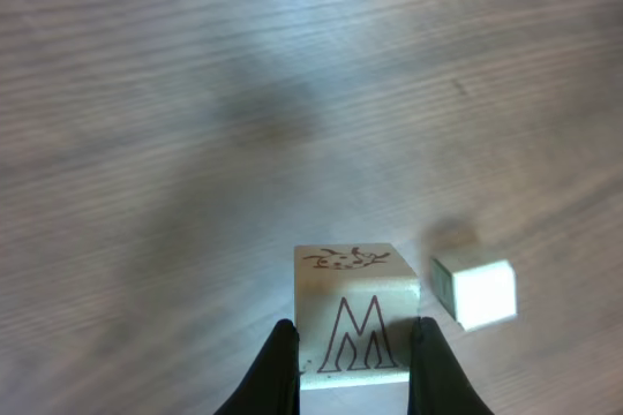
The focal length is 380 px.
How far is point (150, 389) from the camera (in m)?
0.201
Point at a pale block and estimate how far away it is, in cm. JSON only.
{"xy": [355, 278], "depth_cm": 9.2}
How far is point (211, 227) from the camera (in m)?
0.183
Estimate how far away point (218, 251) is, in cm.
18.7
